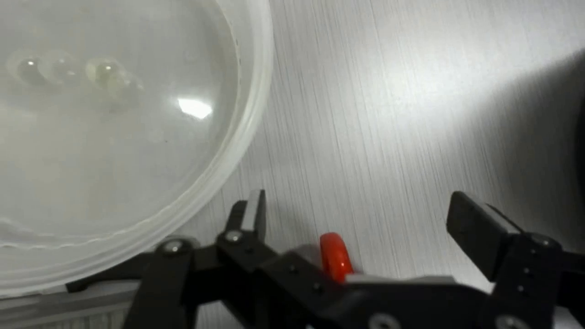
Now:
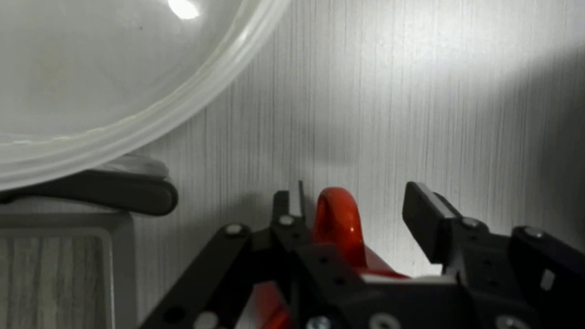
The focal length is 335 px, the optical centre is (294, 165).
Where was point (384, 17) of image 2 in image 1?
[347, 93]
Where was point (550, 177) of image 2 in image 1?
[522, 191]
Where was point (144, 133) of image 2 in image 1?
[177, 218]
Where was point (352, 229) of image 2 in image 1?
[342, 264]
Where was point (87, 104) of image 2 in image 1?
[134, 203]
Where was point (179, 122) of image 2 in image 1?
[200, 206]
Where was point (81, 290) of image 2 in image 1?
out of view
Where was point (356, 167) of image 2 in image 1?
[349, 214]
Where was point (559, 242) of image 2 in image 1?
on the gripper
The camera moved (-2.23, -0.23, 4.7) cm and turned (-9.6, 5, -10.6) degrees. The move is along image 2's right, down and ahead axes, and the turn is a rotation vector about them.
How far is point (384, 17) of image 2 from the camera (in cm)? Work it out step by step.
Same point in image 1: (347, 93)
Lens distortion: small
With the camera's turn undone = (347, 93) rotated by (9.6, -5, 10.6) degrees = (337, 42)
Disparity in x = 337 - 384 = -47 px
Pixels from centre = 337 - 294 = 43 px
Depth = (focal length * move right - pixels from centre * move ahead) / disparity = (335 * (-2.23) - 43 * 4.7) / (-47) = (-747.05 - 202.1) / (-47) = -949.15 / (-47) = 20.2 cm
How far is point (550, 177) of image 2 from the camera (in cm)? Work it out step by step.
Same point in image 1: (522, 191)
Lens distortion: small
With the camera's turn undone = (522, 191) rotated by (9.6, -5, 10.6) degrees = (477, 172)
Disparity in x = 477 - 550 = -73 px
Pixels from centre = 477 - 294 = 183 px
Depth = (focal length * move right - pixels from centre * move ahead) / disparity = (335 * (-2.23) - 183 * 4.7) / (-73) = (-747.05 - 860.1) / (-73) = -1607.15 / (-73) = 22.0 cm
